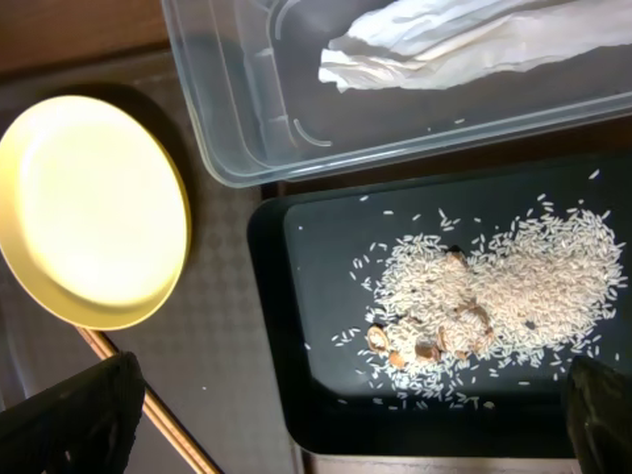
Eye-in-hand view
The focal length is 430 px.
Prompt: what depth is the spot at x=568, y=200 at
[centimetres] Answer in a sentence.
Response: The depth of the spot at x=568, y=200 is 25.9 cm.

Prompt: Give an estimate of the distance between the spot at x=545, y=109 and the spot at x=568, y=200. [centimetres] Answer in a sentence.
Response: Going straight from the spot at x=545, y=109 to the spot at x=568, y=200 covers 5.9 cm.

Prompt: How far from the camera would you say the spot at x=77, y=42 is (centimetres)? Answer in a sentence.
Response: From the lens, the spot at x=77, y=42 is about 34.4 cm away.

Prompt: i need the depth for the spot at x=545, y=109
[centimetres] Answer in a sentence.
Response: From the lens, the spot at x=545, y=109 is about 25.2 cm away.

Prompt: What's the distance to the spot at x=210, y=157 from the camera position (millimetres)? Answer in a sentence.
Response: The spot at x=210, y=157 appears at a camera distance of 216 mm.

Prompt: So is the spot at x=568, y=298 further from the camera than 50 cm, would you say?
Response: nope

